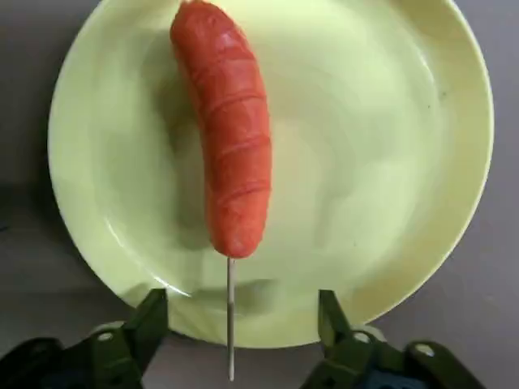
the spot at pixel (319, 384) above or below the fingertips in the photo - Below.
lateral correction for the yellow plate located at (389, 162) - Right.
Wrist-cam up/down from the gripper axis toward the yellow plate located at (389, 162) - Up.
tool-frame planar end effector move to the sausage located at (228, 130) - 0 cm to the left / 8 cm up.
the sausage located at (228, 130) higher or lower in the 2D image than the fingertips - Higher.
